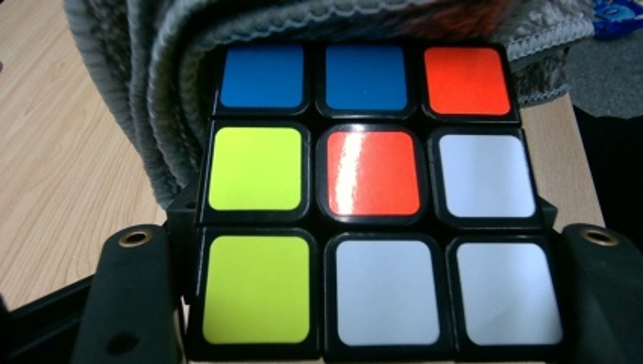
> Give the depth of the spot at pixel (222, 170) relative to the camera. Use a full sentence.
As far as I can tell, the spot at pixel (222, 170) is 7.2 centimeters from the camera.
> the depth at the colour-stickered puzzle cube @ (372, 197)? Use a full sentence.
The colour-stickered puzzle cube @ (372, 197) has a depth from the camera of 6.9 centimeters.
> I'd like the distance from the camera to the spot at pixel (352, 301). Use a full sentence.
The camera's distance to the spot at pixel (352, 301) comes out to 6.3 centimeters.
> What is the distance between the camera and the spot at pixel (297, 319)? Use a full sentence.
The estimated depth of the spot at pixel (297, 319) from the camera is 6.3 centimeters.
